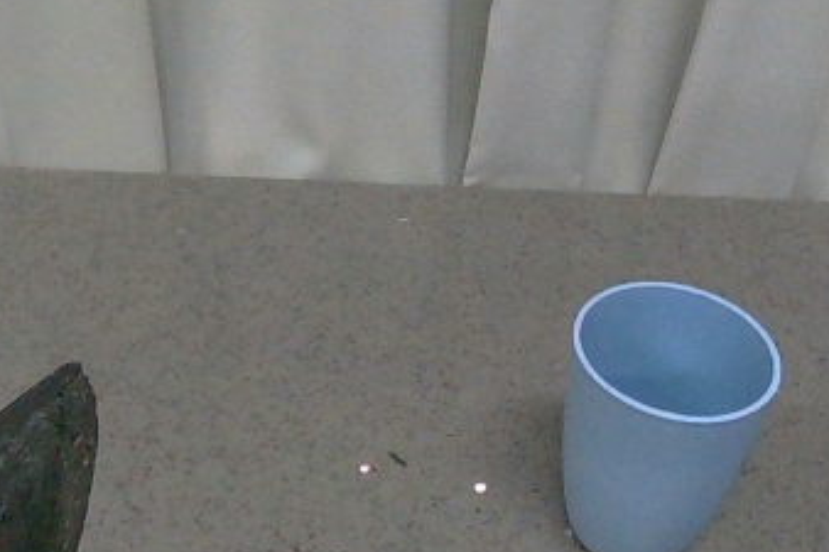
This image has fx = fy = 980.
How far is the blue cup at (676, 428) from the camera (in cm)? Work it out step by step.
True size ≈ 7.0 cm
Endpoints: (565, 417), (755, 437)
Size in the image = √((755 - 565)² + (437 - 417)²) = 191 px
Depth = focal length × true size / size in the image = 980 × 7.0 / 191 = 35.9 cm
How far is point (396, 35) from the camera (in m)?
0.597
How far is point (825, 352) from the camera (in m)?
0.538
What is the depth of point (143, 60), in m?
0.607
